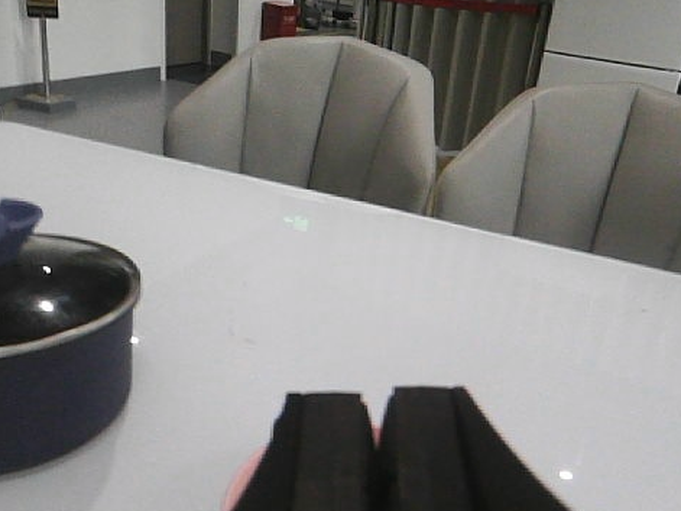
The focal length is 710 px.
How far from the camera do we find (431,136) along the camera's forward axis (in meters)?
1.161

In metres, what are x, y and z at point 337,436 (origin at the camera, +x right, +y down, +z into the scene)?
(0.000, 0.025, 0.100)

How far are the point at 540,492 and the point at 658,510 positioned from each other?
42.9 centimetres

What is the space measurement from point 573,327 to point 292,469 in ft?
2.057

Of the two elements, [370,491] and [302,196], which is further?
[302,196]

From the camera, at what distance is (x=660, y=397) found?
0.578 meters

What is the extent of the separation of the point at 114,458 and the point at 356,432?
384 millimetres

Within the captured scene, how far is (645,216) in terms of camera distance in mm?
1093

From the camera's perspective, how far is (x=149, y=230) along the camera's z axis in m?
0.793

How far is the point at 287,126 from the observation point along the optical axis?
51.12 inches

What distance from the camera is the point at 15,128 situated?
1.105 m

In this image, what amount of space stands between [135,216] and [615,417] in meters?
0.557

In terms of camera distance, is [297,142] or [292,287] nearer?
[292,287]

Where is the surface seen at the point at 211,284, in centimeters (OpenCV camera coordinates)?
(-12.3, 2.8, 68.3)

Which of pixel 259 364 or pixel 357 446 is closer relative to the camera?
pixel 357 446

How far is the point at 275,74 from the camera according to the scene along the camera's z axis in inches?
50.70

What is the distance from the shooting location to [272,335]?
1.989 ft

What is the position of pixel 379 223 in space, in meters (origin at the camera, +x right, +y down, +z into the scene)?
(0.049, -0.040, 0.884)

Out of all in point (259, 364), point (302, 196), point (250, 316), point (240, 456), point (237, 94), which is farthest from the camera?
point (237, 94)

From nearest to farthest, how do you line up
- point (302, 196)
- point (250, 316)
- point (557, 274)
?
point (250, 316), point (557, 274), point (302, 196)

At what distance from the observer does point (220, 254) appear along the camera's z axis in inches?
29.67

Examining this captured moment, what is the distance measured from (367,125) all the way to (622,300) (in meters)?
0.612

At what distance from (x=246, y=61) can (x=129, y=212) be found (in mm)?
547
